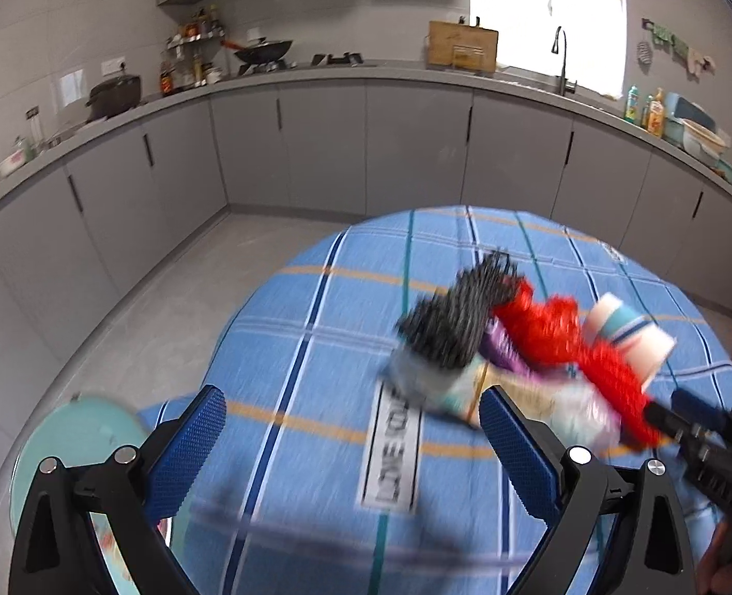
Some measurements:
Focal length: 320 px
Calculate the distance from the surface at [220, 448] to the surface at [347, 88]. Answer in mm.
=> about 1327 mm
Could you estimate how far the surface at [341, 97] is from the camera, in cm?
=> about 113.7 cm
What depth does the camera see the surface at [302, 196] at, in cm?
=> about 152.6 cm
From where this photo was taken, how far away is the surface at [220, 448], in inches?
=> about 6.9 in
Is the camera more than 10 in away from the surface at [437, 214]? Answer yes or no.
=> yes
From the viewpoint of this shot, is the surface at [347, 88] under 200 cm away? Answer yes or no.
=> yes
